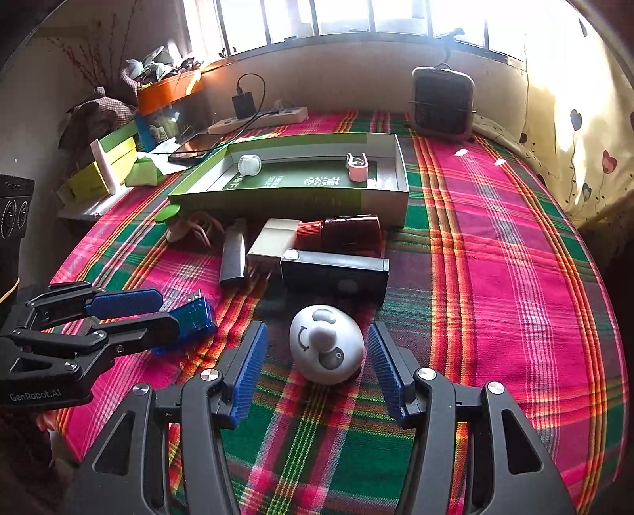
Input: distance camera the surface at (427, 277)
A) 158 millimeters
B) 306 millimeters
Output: A
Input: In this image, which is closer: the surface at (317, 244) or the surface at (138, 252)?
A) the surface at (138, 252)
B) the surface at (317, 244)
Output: B
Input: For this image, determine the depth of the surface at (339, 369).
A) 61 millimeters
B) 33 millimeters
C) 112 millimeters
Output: C
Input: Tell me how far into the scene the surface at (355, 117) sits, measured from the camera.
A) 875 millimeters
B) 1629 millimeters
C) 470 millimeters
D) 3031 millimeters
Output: C
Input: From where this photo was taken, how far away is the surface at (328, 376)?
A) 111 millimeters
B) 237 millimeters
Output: A
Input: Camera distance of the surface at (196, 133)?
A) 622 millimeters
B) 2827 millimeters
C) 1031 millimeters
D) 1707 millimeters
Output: A
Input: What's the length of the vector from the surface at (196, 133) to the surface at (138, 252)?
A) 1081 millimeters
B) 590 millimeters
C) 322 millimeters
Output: B
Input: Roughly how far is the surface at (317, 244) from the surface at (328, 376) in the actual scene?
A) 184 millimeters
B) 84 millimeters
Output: B
